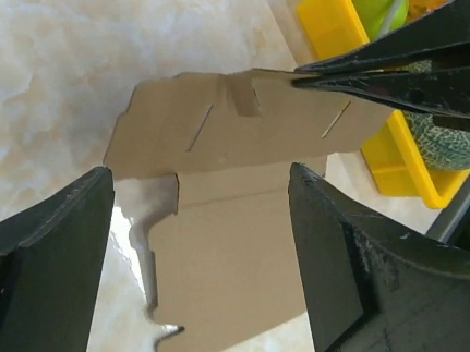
From the camera's perspective, should a hand pushing the melon sideways toward the gripper start on its right or left side? Format: JSON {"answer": "right"}
Which way should the gripper move sideways to back away from the melon, left or right, from the camera's view? Format: JSON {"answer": "left"}
